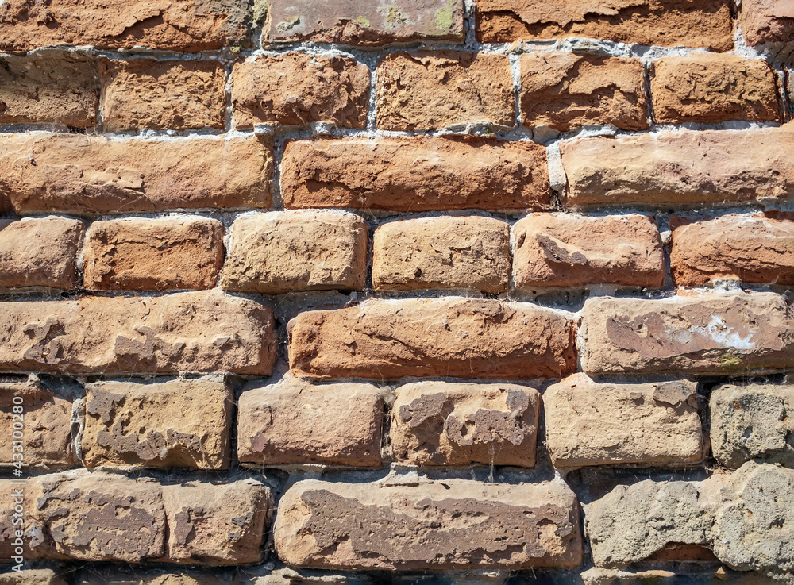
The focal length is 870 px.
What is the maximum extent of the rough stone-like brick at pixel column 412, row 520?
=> Around 25.0 centimeters.
